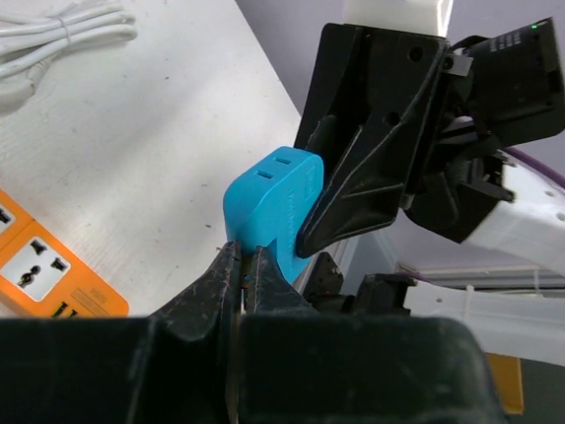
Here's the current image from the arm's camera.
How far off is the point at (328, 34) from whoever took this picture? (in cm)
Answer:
21.0 cm
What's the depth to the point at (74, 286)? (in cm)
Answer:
27.6 cm
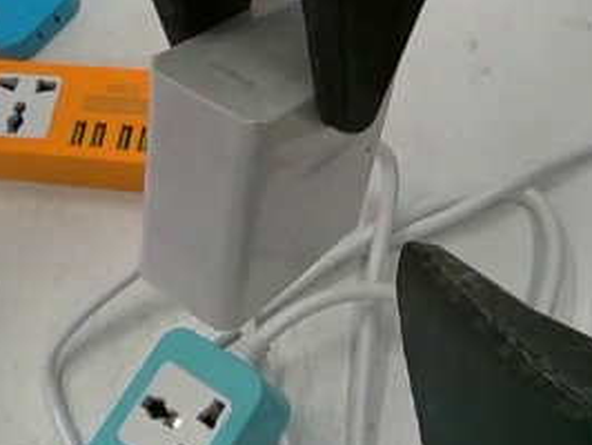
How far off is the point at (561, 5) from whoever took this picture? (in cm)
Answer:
43.7 cm
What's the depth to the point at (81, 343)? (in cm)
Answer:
37.8 cm
